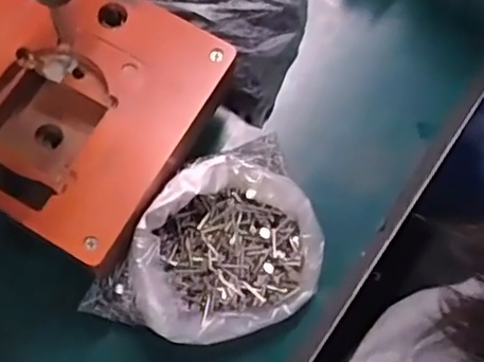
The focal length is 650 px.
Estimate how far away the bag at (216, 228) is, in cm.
38.4
